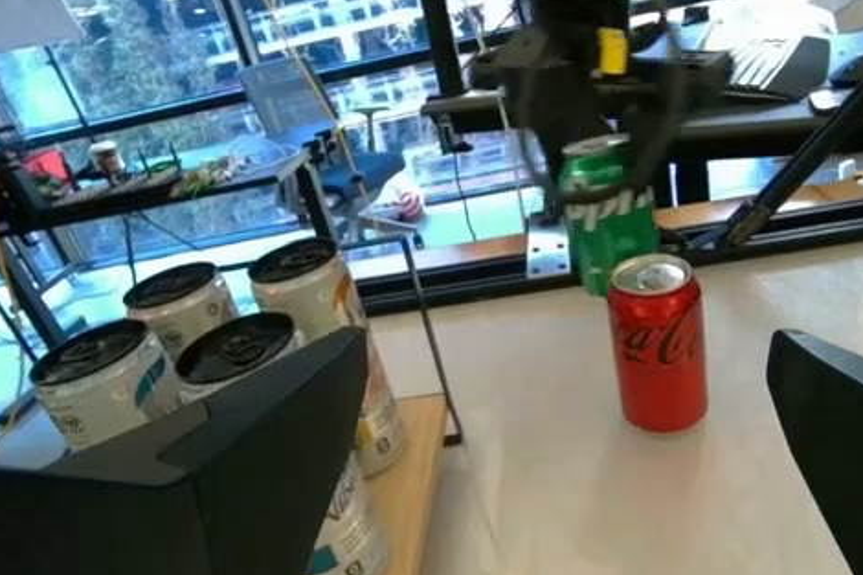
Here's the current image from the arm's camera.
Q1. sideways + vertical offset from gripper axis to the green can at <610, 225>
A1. To center the green can at <610, 225> on the tool axis, the gripper moves 7.3 centimetres to the right and 7.1 centimetres down.

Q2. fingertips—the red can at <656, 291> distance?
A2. The Euclidean distance from the gripper fingertips to the red can at <656, 291> is 29.7 centimetres.

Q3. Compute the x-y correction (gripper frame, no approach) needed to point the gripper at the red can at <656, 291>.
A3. The sideways and vertical offset from the gripper's axis to the red can at <656, 291> is 9.4 centimetres to the right and 9.9 centimetres down.

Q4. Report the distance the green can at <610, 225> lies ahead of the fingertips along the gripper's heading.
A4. Depth-wise, along the approach, the green can at <610, 225> lies in front of the fingers by 32.1 centimetres.

